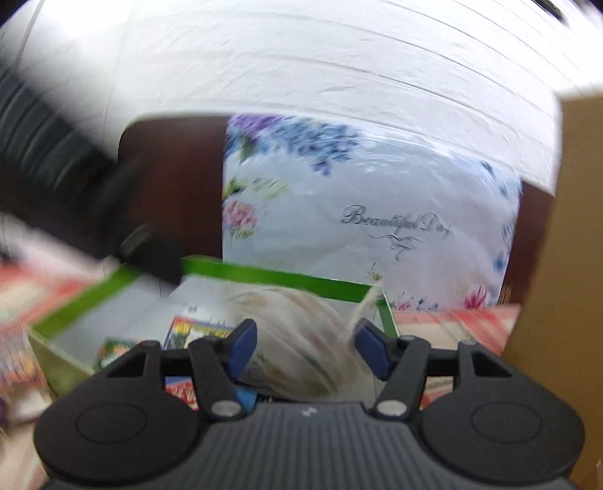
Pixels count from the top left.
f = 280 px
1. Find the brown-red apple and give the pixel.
I don't see any brown-red apple in this image.
